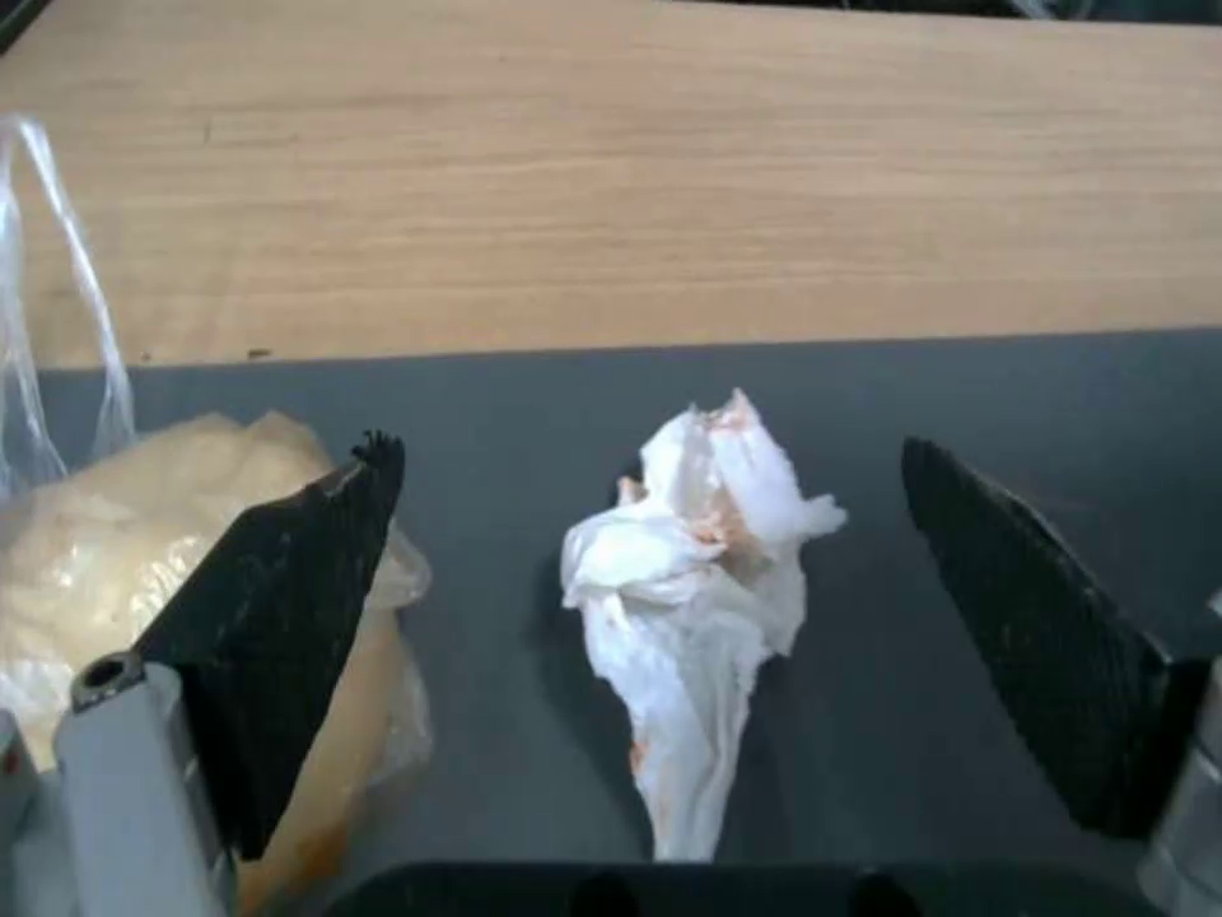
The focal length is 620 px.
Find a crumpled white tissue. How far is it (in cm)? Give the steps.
Position in the image: (694, 575)
Opposite edges: (561, 570), (775, 655)
Size in the image = √((775 − 561)² + (655 − 570)²) = 230 px
Physical size ≈ 5.4 cm
Distance = focal length × physical size ÷ size in the image = 620 × 5.4 ÷ 230 = 14.6 cm
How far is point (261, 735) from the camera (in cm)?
7.8
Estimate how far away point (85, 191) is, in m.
0.243
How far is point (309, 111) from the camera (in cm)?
29.0
